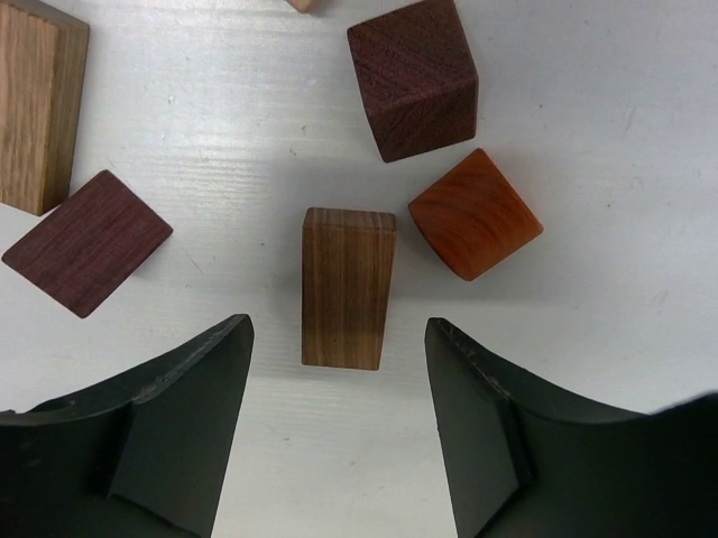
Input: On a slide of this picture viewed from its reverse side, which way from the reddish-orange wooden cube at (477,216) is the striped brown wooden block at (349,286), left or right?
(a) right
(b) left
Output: a
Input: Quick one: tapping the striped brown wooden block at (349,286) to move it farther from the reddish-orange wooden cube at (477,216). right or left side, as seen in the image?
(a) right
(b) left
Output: a
